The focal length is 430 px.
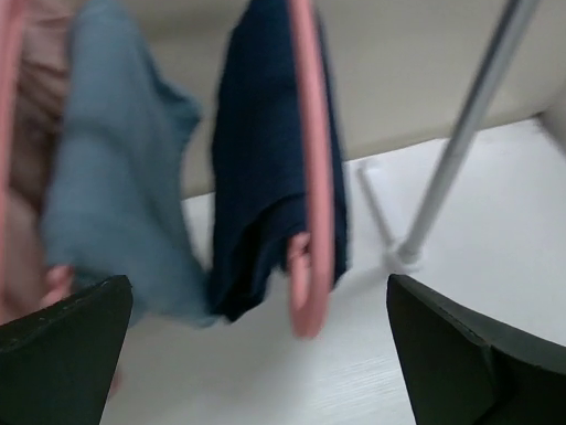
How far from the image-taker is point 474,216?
707mm

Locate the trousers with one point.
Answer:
(264, 153)

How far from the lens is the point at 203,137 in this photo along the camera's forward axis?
638mm

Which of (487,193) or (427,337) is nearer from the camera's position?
(427,337)

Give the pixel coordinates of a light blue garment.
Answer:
(115,186)

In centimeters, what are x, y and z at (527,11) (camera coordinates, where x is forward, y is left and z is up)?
(31.1, -17.1, 14.0)

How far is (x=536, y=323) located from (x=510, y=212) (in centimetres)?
19.1

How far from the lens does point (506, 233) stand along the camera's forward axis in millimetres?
691

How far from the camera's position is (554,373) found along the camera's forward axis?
2.44 inches

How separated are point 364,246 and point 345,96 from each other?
229 mm

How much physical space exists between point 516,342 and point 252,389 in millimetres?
510

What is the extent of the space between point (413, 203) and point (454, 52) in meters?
0.23

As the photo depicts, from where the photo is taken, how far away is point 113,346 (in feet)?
0.44

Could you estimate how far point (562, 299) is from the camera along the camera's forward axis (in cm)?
63.1

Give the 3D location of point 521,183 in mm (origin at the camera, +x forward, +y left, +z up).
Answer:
(749, -408, 49)

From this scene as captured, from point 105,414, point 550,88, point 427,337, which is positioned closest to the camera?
point 427,337

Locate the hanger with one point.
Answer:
(311,198)

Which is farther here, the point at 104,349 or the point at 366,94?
the point at 366,94

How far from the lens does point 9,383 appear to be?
8.1cm

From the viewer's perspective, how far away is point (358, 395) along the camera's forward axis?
0.54 m
